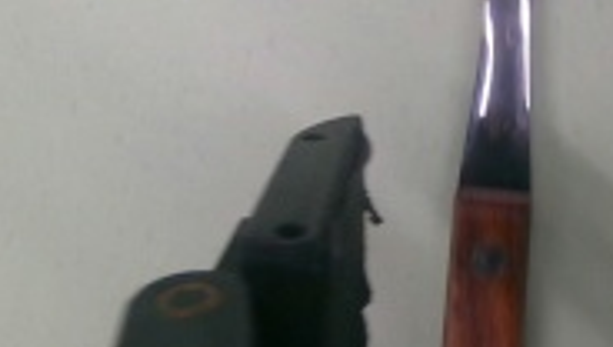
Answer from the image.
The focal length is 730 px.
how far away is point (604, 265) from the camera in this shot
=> approx. 12.6 centimetres
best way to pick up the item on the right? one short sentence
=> Grab it by the wooden handle, since the far end of the metal is out of view and could be sharp.
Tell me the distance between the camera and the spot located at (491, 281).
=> approx. 11.0 centimetres
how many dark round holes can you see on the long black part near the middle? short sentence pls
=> There are two dark holes visible on it.
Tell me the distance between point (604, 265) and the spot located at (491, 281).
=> approx. 3.0 centimetres
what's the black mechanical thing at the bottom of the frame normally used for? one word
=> Gripping
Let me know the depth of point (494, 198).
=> approx. 12.3 centimetres
